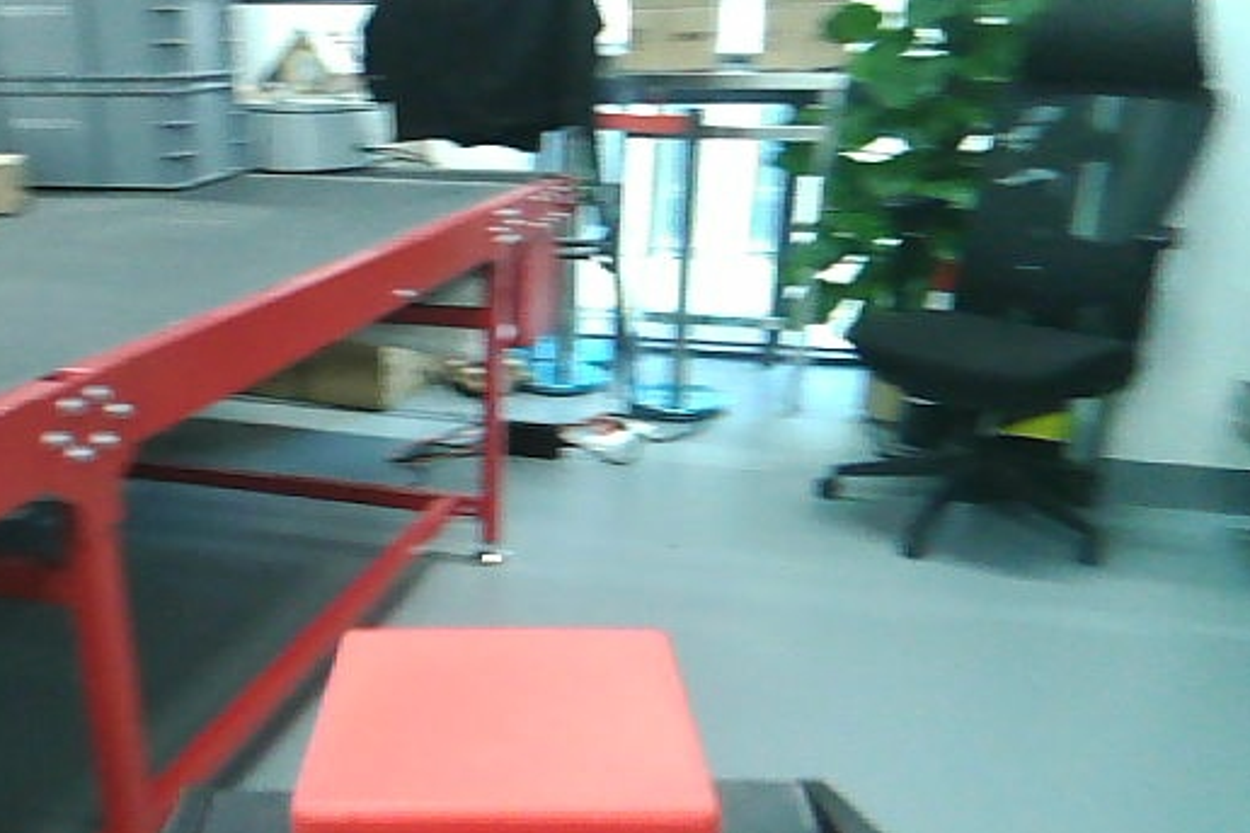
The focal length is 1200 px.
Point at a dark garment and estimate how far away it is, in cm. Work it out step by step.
Position in the image: (476, 71)
Edges: (367, 73), (594, 73)
Size in the image = 594 - 367 = 227 px
Actual size ≈ 50.4 cm
Depth = focal length × actual size / size in the image = 1200 × 50.4 / 227 = 266.4 cm
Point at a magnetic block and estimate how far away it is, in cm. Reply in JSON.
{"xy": [507, 814], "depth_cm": 8.9}
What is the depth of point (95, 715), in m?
1.339
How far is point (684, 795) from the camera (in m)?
0.092
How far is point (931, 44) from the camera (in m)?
3.104
